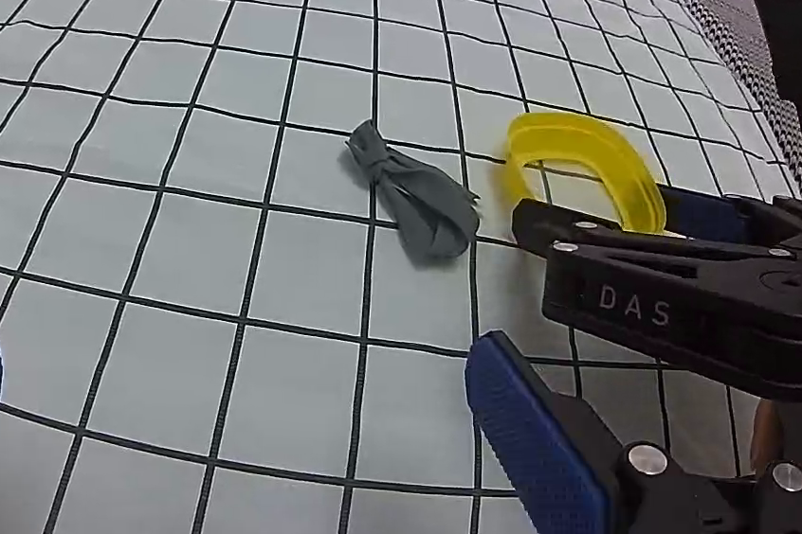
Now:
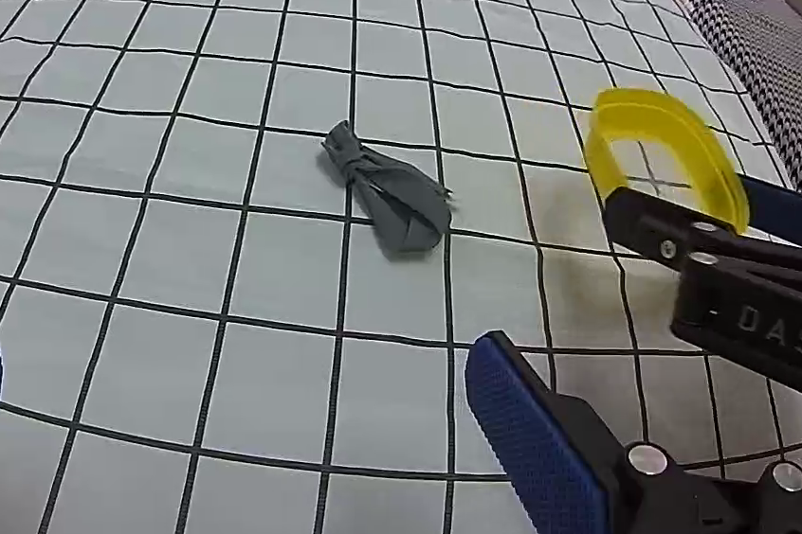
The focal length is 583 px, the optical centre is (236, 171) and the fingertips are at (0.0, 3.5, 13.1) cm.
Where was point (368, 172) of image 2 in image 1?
[393, 174]
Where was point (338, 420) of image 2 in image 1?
[362, 433]
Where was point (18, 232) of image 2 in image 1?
[23, 223]
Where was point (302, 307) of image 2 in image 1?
[325, 311]
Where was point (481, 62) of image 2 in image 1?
[503, 68]
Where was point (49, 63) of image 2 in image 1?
[60, 49]
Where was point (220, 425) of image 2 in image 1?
[237, 436]
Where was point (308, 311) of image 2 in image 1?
[331, 316]
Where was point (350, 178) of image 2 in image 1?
[375, 179]
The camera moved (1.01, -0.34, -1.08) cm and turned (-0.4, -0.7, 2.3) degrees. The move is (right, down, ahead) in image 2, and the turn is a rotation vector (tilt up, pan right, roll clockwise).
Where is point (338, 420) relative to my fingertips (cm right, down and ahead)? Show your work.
Match in image 1: (362, 433)
Lens distortion: too large to triangulate
Depth: about 16.7 cm
Right of the camera: about 3.2 cm
Down from the camera: about 7.7 cm
Offset = (right, down, depth) - fingertips = (3.2, 7.7, 16.7) - (0.0, 3.5, 13.1) = (3.2, 4.2, 3.6) cm
Between the fingers? no
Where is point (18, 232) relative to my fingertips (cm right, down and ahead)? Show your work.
Match in image 1: (23, 223)
Lens distortion: too large to triangulate
Depth: about 21.6 cm
Right of the camera: about -8.5 cm
Down from the camera: about 2.4 cm
Offset = (right, down, depth) - fingertips = (-8.5, 2.4, 21.6) - (0.0, 3.5, 13.1) = (-8.5, -1.1, 8.5) cm
Between the fingers? no
